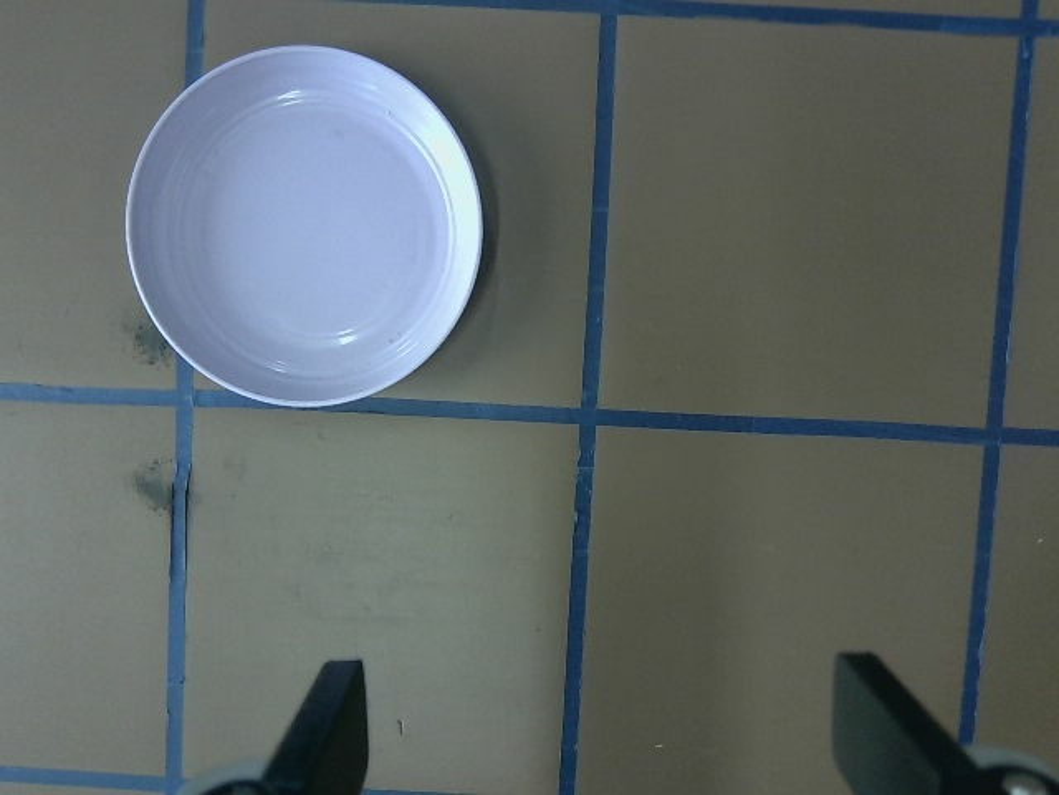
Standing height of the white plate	2 centimetres
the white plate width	20 centimetres
